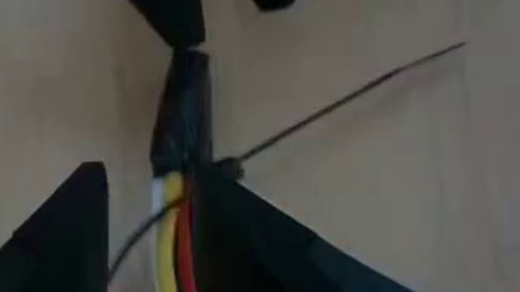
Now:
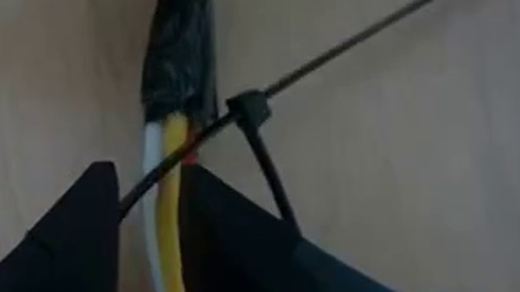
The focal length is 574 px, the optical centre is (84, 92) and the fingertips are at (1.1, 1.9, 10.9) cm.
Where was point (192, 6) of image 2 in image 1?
[186, 91]
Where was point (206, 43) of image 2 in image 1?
[201, 118]
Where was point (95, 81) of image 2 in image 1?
[119, 147]
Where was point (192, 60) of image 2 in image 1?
[187, 133]
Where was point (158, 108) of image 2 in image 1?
[161, 168]
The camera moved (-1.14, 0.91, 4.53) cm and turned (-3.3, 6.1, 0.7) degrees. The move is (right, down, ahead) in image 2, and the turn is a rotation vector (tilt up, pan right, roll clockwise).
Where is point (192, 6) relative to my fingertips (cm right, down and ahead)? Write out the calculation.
Same point in image 1: (186, 91)
Lens distortion: small
With the camera's turn undone = (186, 91) rotated by (3.3, -6.1, -0.7) degrees = (124, 57)
Disparity in x = 124 - 192 = -68 px
Pixels from centre = 124 - 84 = 40 px
Depth = (focal length * move right - pixels from centre * move ahead) / disparity = (574 * (-1.14) - 40 * 4.53) / (-68) = (-654.36 - 181.2) / (-68) = -835.56 / (-68) = 12.3 cm
Right of the camera = (x - centre x) * depth / focal length = (192 - 84) * 12.3 / 574 = 2.3 cm
Down from the camera = (y - centre y) * depth / focal length = (6 - 92) * 12.3 / 574 = -1.8 cm
Offset = (right, down, depth) - fingertips = (2.3, -1.8, 12.3) - (1.1, 1.9, 10.9) = (1.2, -3.7, 1.4) cm
Is that point where the fingertips would close? no
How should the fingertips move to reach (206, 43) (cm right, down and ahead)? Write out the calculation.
Same point in image 1: (201, 118)
Lens distortion: small
With the camera's turn undone = (201, 118) rotated by (3.3, -6.1, -0.7) degrees = (138, 84)
Disparity in x = 138 - 206 = -68 px
Pixels from centre = 138 - 84 = 54 px
Depth = (focal length * move right - pixels from centre * move ahead) / disparity = (574 * (-1.14) - 54 * 4.53) / (-68) = (-654.36 - 244.62) / (-68) = -898.98 / (-68) = 13.2 cm
Right of the camera = (x - centre x) * depth / focal length = (206 - 84) * 13.2 / 574 = 2.8 cm
Down from the camera = (y - centre y) * depth / focal length = (43 - 92) * 13.2 / 574 = -1.1 cm
Offset = (right, down, depth) - fingertips = (2.8, -1.1, 13.2) - (1.1, 1.9, 10.9) = (1.7, -3.0, 2.3) cm
Is that point where the fingertips would close? no
